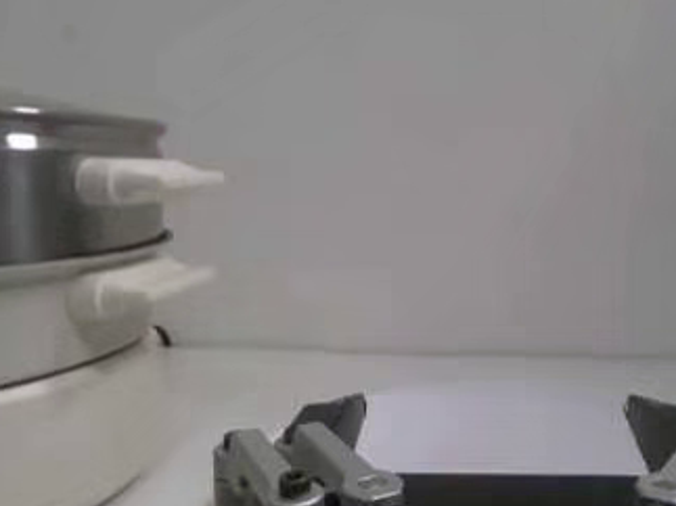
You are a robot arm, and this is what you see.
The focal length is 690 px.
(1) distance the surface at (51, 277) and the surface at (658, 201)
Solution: roughly 0.551 meters
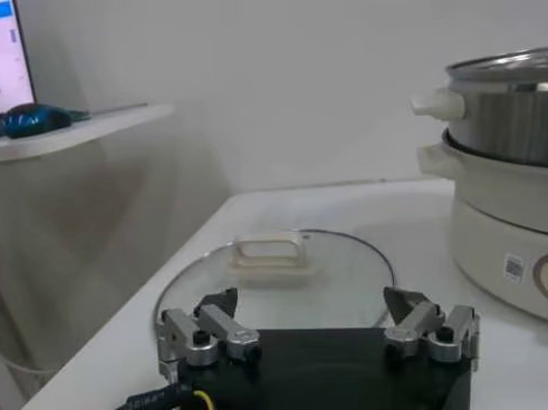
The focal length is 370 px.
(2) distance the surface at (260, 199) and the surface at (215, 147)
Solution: roughly 0.150 meters
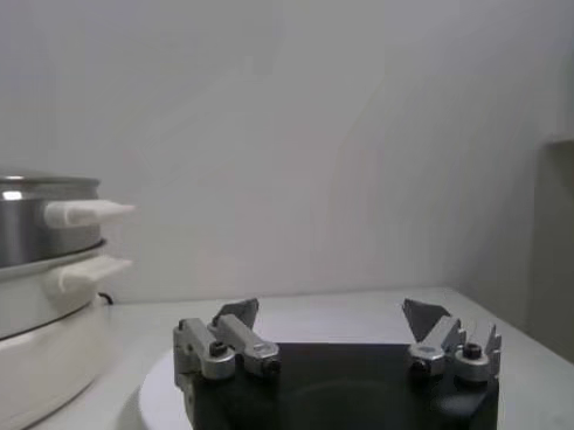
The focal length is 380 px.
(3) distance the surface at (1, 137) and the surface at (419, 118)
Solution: roughly 0.748 meters
